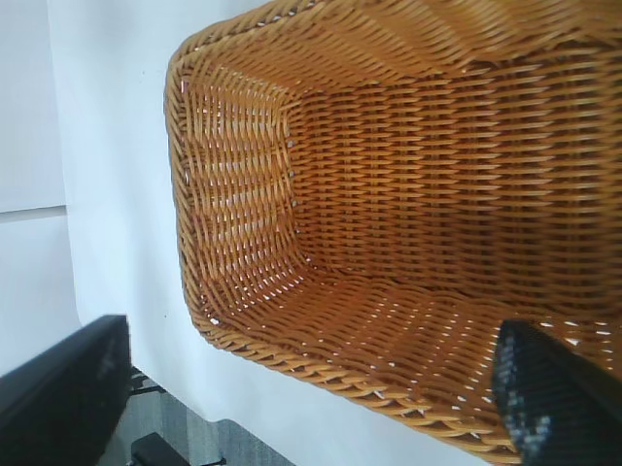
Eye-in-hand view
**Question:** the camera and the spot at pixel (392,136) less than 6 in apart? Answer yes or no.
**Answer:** no

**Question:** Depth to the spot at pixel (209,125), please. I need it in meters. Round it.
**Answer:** The camera is 0.30 m from the spot at pixel (209,125).

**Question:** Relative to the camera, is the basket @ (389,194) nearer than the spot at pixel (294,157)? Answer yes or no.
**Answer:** yes

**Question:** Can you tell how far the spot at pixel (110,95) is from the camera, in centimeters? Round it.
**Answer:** Its depth is about 55 cm.

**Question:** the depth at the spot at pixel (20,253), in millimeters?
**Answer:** 718 mm or so.

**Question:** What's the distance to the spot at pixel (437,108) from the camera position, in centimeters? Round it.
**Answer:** Roughly 27 cm from the viewpoint.

